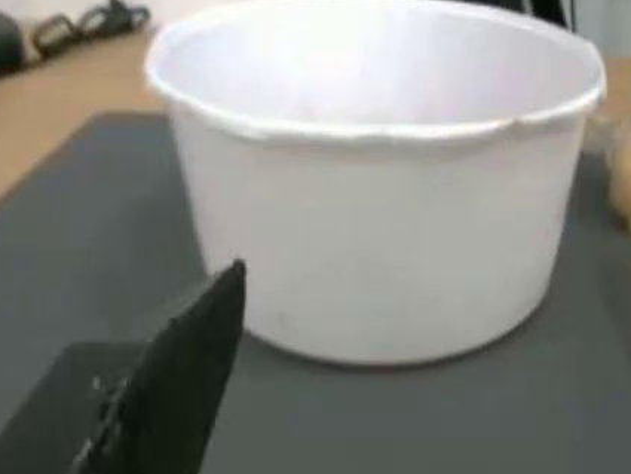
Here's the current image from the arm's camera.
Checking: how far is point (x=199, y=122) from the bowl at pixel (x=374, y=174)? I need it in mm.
76 mm.

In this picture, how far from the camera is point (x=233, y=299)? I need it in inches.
5.0 in.

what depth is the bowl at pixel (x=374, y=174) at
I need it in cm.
28.5 cm.

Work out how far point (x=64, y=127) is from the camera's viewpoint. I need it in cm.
60.7 cm.

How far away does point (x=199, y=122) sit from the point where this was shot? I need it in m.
0.312 m.

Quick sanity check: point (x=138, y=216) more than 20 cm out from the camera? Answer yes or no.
Yes.

